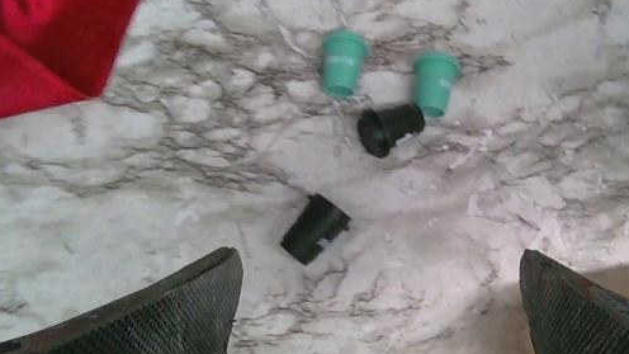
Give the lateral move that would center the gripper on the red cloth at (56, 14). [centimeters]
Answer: Left 25.5 centimeters.
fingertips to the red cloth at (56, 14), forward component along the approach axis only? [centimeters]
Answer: 28.2 centimeters.
